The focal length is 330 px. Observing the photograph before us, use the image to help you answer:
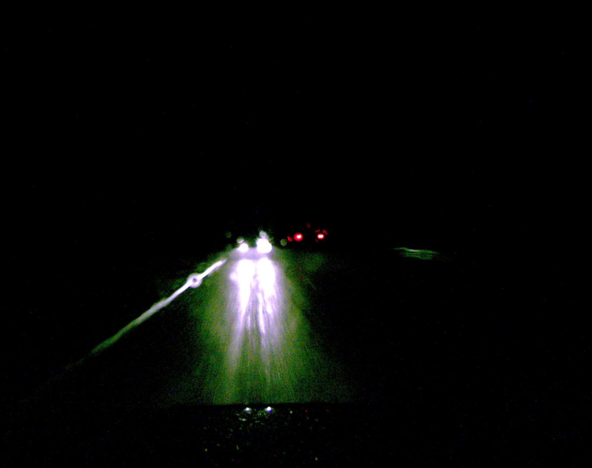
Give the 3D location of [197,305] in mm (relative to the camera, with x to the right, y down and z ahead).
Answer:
(-2375, 1734, 7809)

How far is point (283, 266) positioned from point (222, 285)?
5912 mm

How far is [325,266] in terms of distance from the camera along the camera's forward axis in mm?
16233

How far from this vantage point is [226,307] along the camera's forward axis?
7692mm

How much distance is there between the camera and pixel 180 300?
8565mm

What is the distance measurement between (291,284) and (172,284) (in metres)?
3.75

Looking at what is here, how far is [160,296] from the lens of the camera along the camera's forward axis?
25.7 feet

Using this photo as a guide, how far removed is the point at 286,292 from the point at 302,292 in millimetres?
427

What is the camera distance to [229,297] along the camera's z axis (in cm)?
890

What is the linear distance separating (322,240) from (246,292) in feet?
45.8

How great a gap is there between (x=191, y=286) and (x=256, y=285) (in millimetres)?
2164

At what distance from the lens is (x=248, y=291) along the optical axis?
9748 millimetres

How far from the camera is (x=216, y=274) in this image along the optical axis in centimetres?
1407

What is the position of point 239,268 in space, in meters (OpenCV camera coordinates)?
(-2.88, 1.75, 16.76)

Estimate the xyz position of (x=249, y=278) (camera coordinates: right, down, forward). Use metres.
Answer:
(-1.74, 1.66, 12.40)

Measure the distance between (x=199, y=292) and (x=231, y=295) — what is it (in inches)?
48.8

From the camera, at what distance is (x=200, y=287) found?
34.9ft

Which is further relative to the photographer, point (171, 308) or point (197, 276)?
point (197, 276)

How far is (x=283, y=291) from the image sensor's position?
9.43 metres
